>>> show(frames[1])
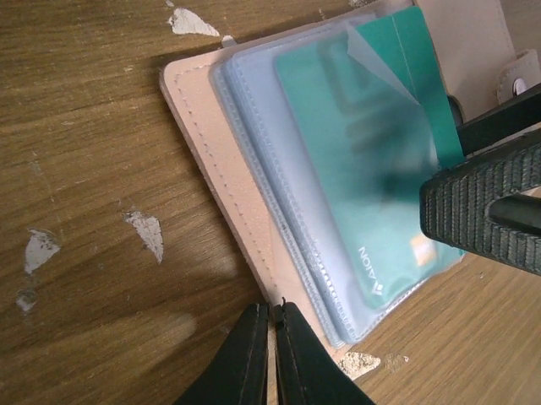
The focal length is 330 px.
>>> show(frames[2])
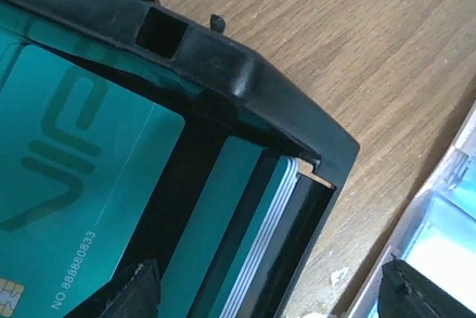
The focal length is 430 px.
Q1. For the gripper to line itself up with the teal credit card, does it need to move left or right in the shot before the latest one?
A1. Right.

